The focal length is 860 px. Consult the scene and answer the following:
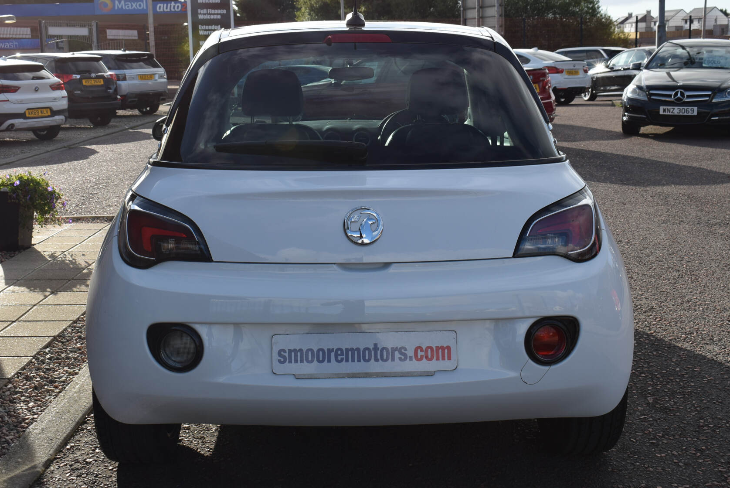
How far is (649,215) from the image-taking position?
7.96 metres

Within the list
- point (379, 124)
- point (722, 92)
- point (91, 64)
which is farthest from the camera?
point (91, 64)

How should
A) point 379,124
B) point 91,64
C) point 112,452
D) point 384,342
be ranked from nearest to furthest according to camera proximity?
point 384,342 → point 112,452 → point 379,124 → point 91,64

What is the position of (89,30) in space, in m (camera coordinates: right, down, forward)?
(-12.42, -9.59, 38.74)

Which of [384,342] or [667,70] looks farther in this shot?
[667,70]

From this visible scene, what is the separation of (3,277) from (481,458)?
4058 mm

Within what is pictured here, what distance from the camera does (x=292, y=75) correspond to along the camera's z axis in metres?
3.33

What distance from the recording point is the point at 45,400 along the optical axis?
379cm

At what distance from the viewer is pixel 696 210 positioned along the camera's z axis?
8.20 m

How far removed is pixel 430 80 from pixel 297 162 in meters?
0.72

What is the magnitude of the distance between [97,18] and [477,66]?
188 ft

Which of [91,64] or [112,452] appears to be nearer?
[112,452]

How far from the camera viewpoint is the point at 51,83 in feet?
54.1

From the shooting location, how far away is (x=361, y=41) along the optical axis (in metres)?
3.10

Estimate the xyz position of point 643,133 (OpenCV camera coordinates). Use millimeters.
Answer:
(4955, -1965, 15358)

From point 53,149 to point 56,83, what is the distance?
83.3 inches

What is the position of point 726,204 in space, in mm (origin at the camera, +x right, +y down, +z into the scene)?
(3556, -386, 8492)

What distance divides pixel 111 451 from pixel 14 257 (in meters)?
4.09

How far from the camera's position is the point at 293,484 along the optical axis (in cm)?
298

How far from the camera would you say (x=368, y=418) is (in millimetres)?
2573

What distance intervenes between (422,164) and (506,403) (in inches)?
30.8

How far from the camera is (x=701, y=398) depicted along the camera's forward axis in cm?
368

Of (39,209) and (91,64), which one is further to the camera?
(91,64)
